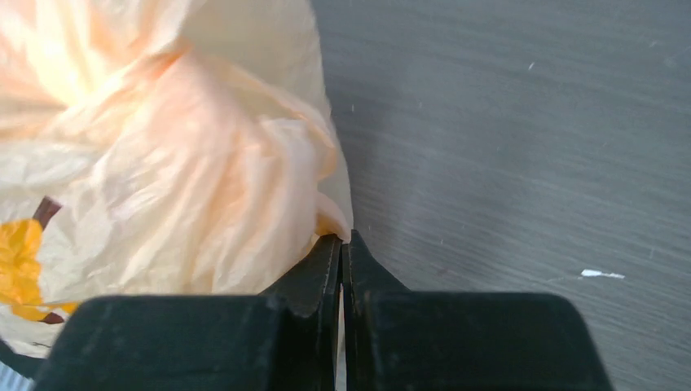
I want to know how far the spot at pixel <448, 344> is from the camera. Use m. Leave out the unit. 0.032
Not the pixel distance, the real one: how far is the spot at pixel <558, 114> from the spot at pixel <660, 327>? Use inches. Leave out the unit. 6.4
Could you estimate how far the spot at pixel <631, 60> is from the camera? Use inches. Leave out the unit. 10.5
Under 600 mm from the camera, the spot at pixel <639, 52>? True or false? True.
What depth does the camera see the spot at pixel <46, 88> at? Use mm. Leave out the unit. 158
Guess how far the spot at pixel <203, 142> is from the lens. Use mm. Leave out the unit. 131
